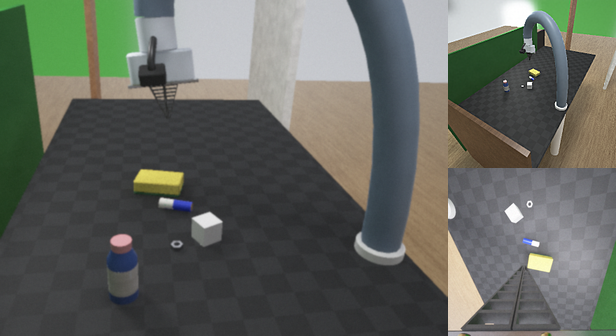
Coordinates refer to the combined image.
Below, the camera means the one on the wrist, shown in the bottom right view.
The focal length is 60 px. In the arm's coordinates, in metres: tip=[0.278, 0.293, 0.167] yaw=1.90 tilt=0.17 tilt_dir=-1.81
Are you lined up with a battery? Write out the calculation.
Battery: at (531, 242)
Spot straight below the gripper: (534, 243)
Offset right in the image ≈ -0.015 m
Offset up in the image ≈ 0.004 m
Image right, in the arm's axes = (cos(yaw), sin(yaw)) = (cos(1.90), sin(1.90)) = (-0.323, 0.946)
Image up, in the arm's axes = (-sin(yaw), cos(yaw)) = (-0.946, -0.323)
Move = offset right × image right + offset up × image up = -0.015 × (-0.323, 0.946) + 0.004 × (-0.946, -0.323) = (0.001, -0.015) m
New position = tip + move = (0.278, 0.293) + (0.001, -0.015) = (0.279, 0.278) m
Length of the move = √(0.001² + (-0.015)²) = 0.015 m
Lined up (within 0.02 m)? 0.015 < 0.02, so yes
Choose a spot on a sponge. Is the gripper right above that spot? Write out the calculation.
Sponge: at (540, 262)
Spot straight below the gripper: (534, 243)
Offset right in the image ≈ 0.028 m
Offset up in the image ≈ -0.080 m
Image right, in the arm's axes = (cos(yaw), sin(yaw)) = (cos(1.90), sin(1.90)) = (-0.323, 0.946)
Image up, in the arm's axes = (-sin(yaw), cos(yaw)) = (-0.946, -0.323)
Move = offset right × image right + offset up × image up = 0.028 × (-0.323, 0.946) + (-0.080) × (-0.946, -0.323) = (0.067, 0.052) m
New position = tip + move = (0.278, 0.293) + (0.067, 0.052) = (0.345, 0.345) m
Length of the move = √(0.067² + 0.052²) = 0.085 m
Lined up (within 0.02 m)? 0.085 ≥ 0.02, so no
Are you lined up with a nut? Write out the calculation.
Nut: at (528, 203)
Spot straight below the gripper: (534, 243)
Offset right in the image ≈ -0.029 m
Offset up in the image ≈ 0.149 m
Image right, in the arm's axes = (cos(yaw), sin(yaw)) = (cos(1.90), sin(1.90)) = (-0.323, 0.946)
Image up, in the arm's axes = (-sin(yaw), cos(yaw)) = (-0.946, -0.323)
Move = offset right × image right + offset up × image up = -0.029 × (-0.323, 0.946) + 0.149 × (-0.946, -0.323) = (-0.132, -0.076) m
New position = tip + move = (0.278, 0.293) + (-0.132, -0.076) = (0.146, 0.217) m
Length of the move = √((-0.132)² + (-0.076)²) = 0.152 m
Lined up (within 0.02 m)? 0.152 ≥ 0.02, so no
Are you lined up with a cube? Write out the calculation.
Cube: at (514, 213)
Spot straight below the gripper: (534, 243)
Offset right in the image ≈ -0.074 m
Offset up in the image ≈ 0.108 m
Image right, in the arm's axes = (cos(yaw), sin(yaw)) = (cos(1.90), sin(1.90)) = (-0.323, 0.946)
Image up, in the arm's axes = (-sin(yaw), cos(yaw)) = (-0.946, -0.323)
Move = offset right × image right + offset up × image up = -0.074 × (-0.323, 0.946) + 0.108 × (-0.946, -0.323) = (-0.078, -0.105) m
New position = tip + move = (0.278, 0.293) + (-0.078, -0.105) = (0.200, 0.188) m
Length of the move = √((-0.078)² + (-0.105)²) = 0.131 m
Lined up (within 0.02 m)? 0.131 ≥ 0.02, so no
